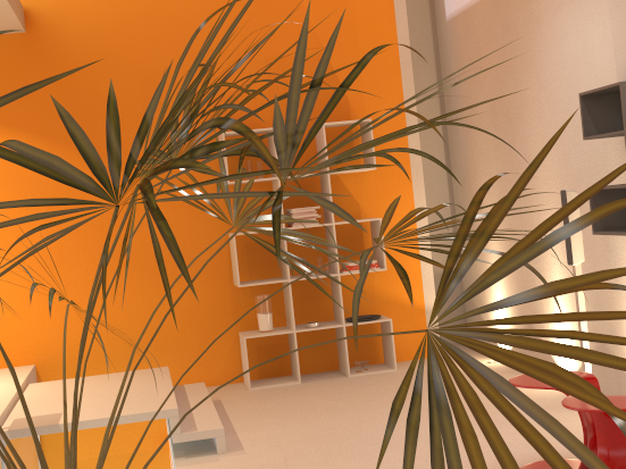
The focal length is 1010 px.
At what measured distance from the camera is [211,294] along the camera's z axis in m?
8.11

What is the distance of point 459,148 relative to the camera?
27.8ft

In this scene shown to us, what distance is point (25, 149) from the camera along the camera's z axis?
167 cm

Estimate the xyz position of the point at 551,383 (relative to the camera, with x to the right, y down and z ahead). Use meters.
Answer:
(0.45, 0.28, 1.93)

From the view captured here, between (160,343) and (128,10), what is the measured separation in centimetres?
267

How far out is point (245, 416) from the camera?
269 inches

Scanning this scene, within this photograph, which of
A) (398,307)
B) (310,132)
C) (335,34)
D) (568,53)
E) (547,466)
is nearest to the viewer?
(335,34)

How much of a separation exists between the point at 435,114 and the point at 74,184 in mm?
7172

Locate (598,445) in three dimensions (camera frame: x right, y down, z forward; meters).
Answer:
(1.26, 0.93, 4.49)

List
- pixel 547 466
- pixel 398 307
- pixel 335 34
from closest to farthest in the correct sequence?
pixel 335 34
pixel 547 466
pixel 398 307

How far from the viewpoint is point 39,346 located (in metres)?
7.88

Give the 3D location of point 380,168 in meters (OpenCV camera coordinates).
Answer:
(0.55, -0.55, 8.34)

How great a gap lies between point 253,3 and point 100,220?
2.14m

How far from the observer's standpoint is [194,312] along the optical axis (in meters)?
8.09

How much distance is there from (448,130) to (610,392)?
10.5 ft

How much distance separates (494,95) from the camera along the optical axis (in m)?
7.55

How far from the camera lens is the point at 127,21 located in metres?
7.96

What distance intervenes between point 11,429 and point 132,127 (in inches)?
120

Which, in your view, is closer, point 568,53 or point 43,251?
point 568,53

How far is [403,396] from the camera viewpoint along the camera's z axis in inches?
81.0

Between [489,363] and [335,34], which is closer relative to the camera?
[335,34]

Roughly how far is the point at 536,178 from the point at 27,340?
4066 mm

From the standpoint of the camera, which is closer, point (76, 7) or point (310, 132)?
point (310, 132)
